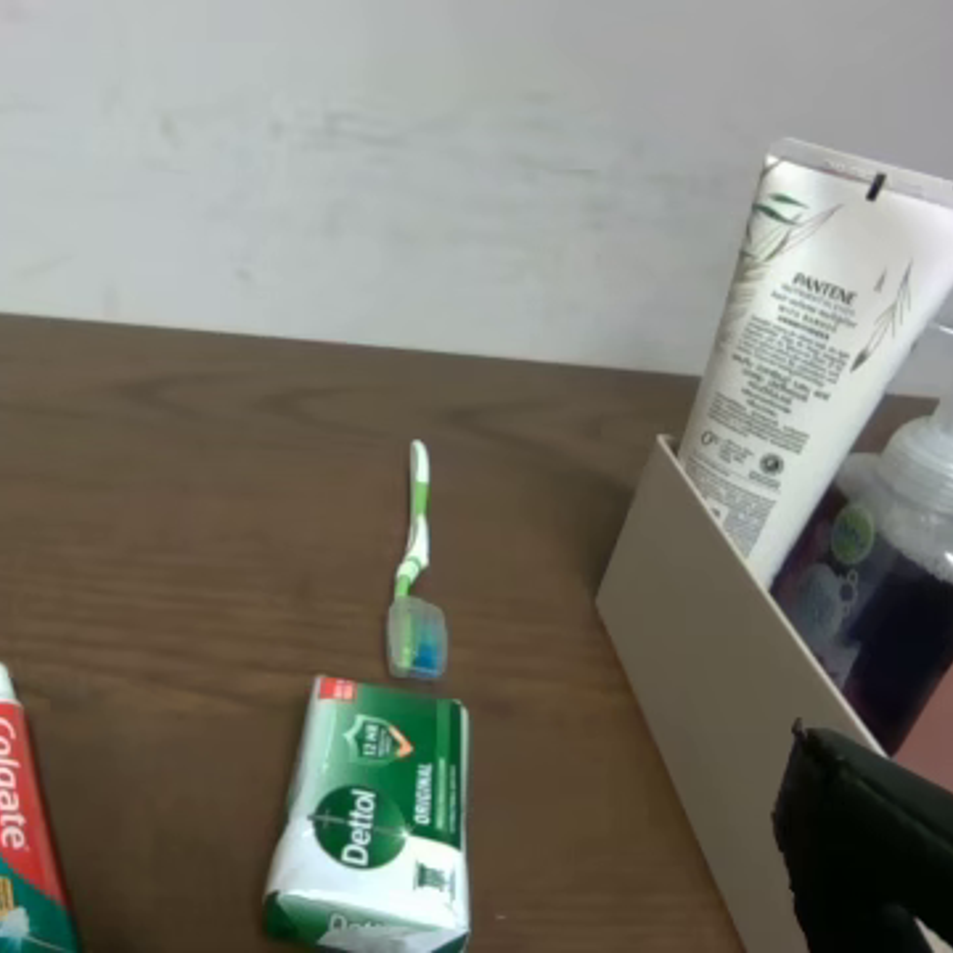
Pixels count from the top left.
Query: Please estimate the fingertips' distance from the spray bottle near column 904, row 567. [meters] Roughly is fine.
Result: 0.29 meters
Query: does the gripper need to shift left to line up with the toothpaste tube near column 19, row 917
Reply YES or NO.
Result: YES
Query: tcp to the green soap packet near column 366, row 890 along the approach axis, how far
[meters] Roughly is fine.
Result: 0.09 meters
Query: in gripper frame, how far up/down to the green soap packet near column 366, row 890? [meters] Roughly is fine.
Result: 0.13 meters down
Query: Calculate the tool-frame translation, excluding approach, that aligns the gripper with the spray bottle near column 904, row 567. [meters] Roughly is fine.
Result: 0.20 meters right; 0.09 meters down
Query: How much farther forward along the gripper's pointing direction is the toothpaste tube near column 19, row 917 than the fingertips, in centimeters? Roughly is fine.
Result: 8 centimeters
